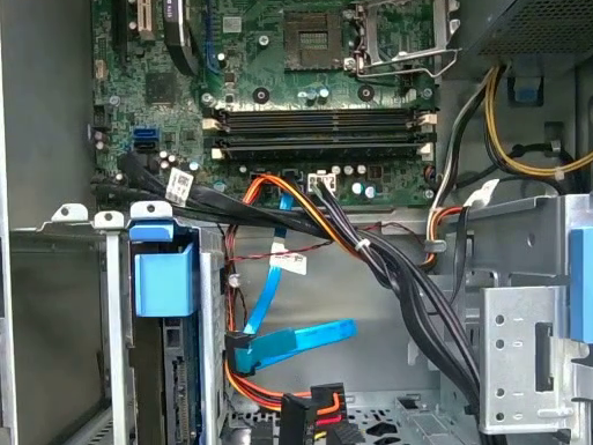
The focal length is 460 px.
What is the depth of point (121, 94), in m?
0.326
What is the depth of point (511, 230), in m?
0.227
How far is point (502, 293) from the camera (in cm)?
18.4
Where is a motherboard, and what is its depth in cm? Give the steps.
Location: (230, 83)
Edges: (95, 97), (435, 97)
Size in the image = 435 - 95 = 340 px
Actual size ~ 24.3 cm
Distance from the camera = focal length * actual size / size in the image = 460 * 24.3 / 340 = 32.9 cm
